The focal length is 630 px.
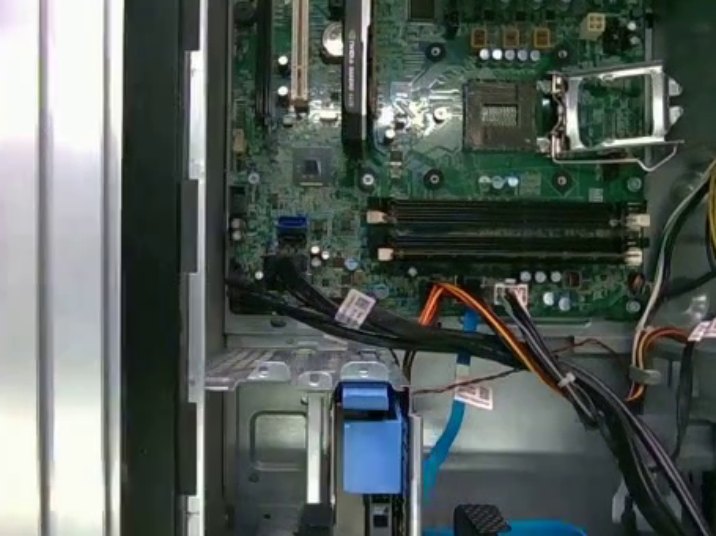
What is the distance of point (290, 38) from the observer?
0.366m

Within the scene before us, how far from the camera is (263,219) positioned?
1.201ft

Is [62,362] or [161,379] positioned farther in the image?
[62,362]

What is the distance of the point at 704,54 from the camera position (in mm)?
326

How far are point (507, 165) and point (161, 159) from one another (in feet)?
0.735

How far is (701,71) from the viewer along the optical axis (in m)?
0.329

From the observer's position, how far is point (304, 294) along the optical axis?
308 millimetres

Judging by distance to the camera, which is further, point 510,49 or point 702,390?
point 510,49

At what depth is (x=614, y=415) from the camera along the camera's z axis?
0.297 metres

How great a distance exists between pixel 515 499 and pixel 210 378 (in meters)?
0.236

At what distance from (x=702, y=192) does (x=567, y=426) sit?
0.525ft

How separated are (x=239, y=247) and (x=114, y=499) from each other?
176 millimetres

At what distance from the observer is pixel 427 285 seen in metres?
0.362

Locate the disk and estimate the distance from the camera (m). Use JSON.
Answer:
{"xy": [370, 530], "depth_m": 0.227}

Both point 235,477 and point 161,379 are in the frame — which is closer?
point 161,379

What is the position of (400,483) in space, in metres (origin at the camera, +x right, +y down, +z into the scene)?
(0.016, 0.079, 0.225)

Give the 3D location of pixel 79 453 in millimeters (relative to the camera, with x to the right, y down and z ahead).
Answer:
(-171, 114, 377)

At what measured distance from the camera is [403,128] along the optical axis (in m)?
0.370
